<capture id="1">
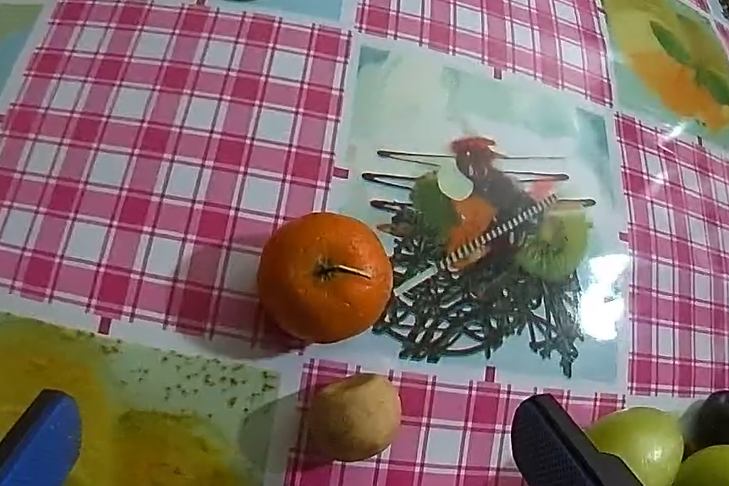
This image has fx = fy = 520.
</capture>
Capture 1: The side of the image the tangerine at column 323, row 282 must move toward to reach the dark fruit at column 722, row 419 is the right.
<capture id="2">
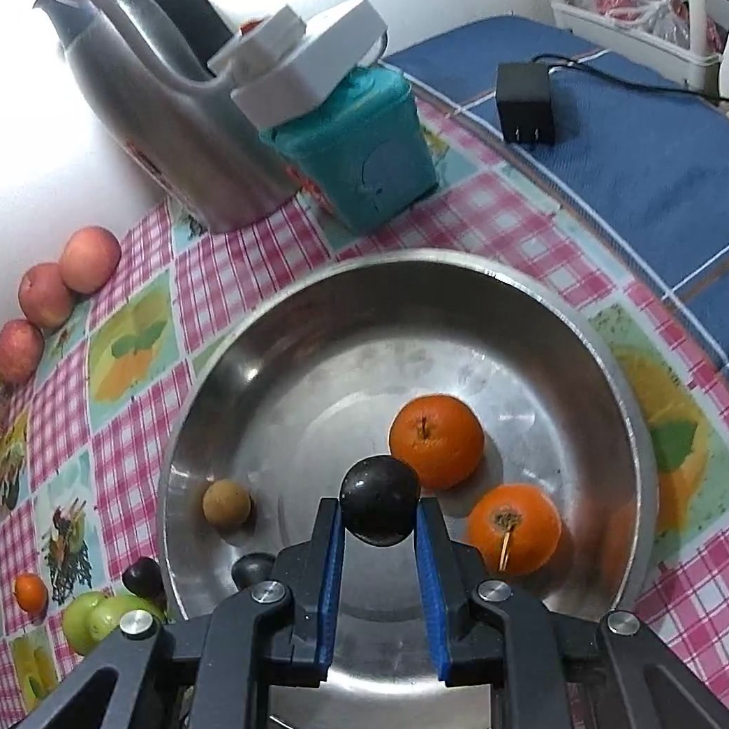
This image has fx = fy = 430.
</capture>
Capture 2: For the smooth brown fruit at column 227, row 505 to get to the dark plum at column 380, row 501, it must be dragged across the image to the right.
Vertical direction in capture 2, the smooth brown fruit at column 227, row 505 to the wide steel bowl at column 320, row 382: up.
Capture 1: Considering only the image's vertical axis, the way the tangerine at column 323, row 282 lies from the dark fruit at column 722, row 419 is up.
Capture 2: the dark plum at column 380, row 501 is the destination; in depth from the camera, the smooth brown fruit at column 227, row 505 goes closer
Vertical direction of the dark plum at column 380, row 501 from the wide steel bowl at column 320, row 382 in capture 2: down
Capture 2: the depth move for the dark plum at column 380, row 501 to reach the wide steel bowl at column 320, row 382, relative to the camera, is farther
